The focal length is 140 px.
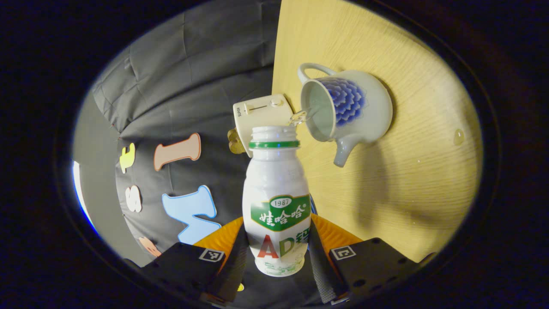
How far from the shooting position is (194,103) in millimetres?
533

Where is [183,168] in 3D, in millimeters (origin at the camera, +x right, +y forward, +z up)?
(-409, 526, -56)

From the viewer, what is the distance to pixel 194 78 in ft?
1.376

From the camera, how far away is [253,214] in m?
0.093

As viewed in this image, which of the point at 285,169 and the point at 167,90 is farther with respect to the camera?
the point at 167,90

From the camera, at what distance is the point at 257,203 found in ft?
0.293

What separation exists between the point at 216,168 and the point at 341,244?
0.544 meters

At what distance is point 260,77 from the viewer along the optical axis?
19.65 inches

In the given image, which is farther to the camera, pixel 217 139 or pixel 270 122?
pixel 217 139

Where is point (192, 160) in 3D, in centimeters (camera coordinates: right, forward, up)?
(-36.2, 53.8, -1.4)

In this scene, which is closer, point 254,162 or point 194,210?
point 254,162

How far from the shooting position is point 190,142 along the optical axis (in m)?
0.559

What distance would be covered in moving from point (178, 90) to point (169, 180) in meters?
0.484

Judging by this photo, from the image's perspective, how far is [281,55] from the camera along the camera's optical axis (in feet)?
1.016

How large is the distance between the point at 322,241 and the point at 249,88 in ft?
2.008

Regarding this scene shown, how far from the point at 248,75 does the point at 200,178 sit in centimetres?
54.0

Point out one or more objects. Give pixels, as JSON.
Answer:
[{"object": "teapot", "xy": [351, 109]}, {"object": "desk", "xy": [407, 193]}, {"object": "water bottle", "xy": [276, 201]}, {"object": "droplet", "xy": [458, 136]}]

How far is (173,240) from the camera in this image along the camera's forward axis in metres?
0.429
